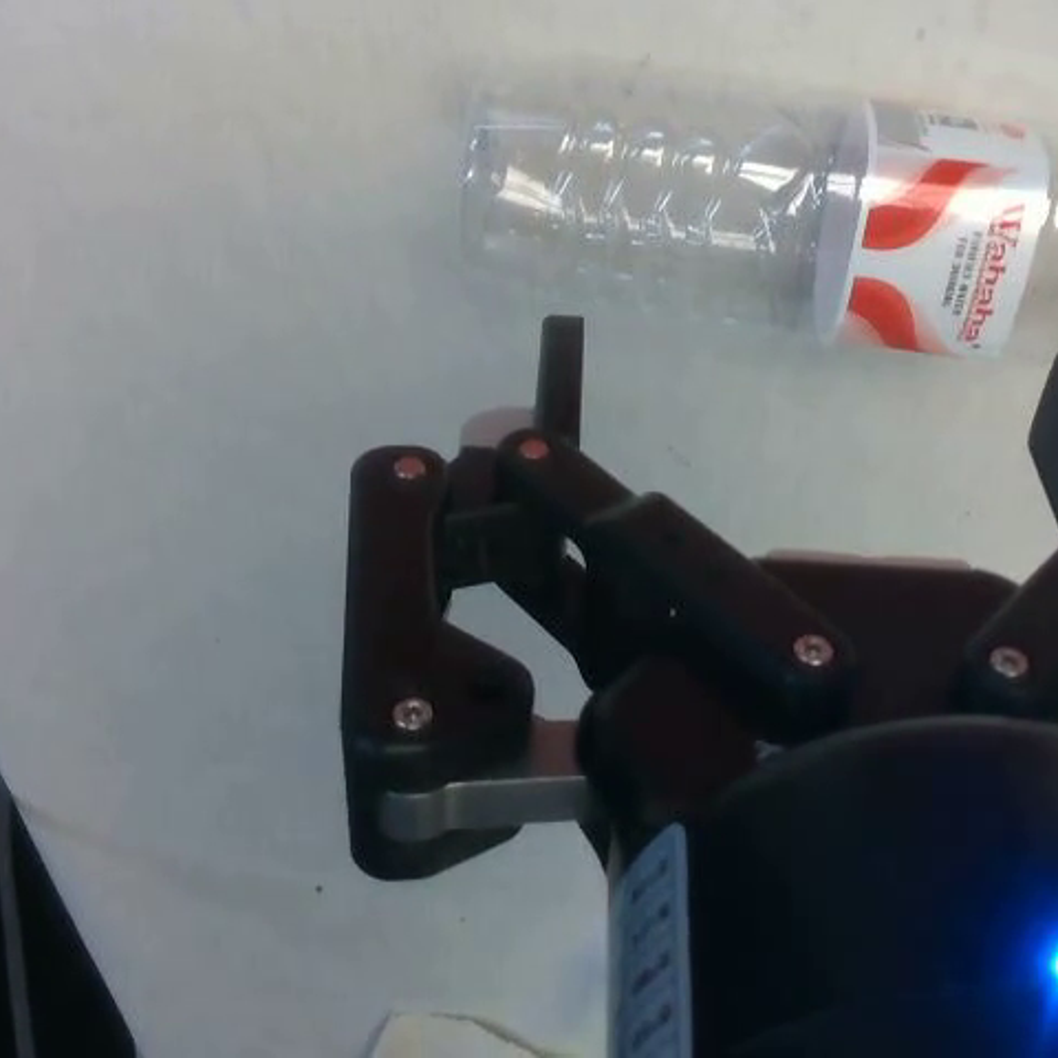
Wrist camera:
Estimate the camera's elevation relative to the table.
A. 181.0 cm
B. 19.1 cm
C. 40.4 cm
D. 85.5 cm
C.

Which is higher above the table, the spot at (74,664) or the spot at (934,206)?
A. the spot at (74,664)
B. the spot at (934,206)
B.

